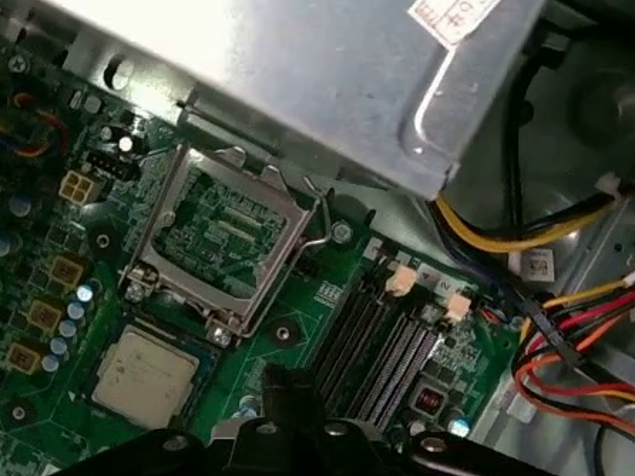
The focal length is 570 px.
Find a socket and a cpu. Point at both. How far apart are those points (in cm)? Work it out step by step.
Socket: pixel (218, 233), depth ≈ 20.8 cm
Cpu: pixel (143, 374), depth ≈ 20.7 cm
Difference across the image ≈ 5.9 cm
Depth difference = 20.8 - 20.7 = 0.1 cm
Straight-line distance = sqrt(difference across the image^2 + depth difference^2) = sqrt(5.9^2 + 0.1^2) = 5.9 cm
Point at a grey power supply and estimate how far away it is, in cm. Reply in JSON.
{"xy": [282, 17], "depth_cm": 6.3}
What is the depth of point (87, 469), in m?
0.095
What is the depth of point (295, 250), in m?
0.202
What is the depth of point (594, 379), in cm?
19.5
